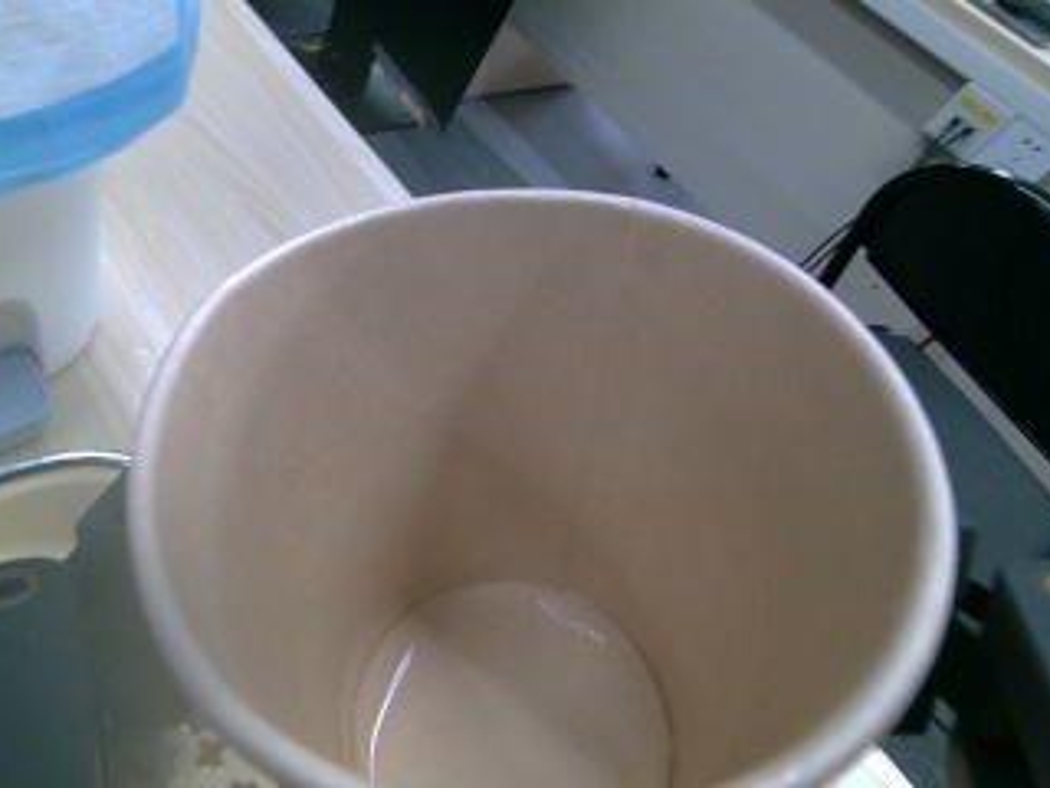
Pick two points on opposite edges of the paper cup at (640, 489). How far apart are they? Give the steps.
Real span ≈ 7.6 cm
Edges: (129, 489), (949, 489)
Span in pixels = 949 - 129 = 820 px
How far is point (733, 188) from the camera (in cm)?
143.7
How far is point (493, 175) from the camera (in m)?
1.705
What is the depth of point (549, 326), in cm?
11.2
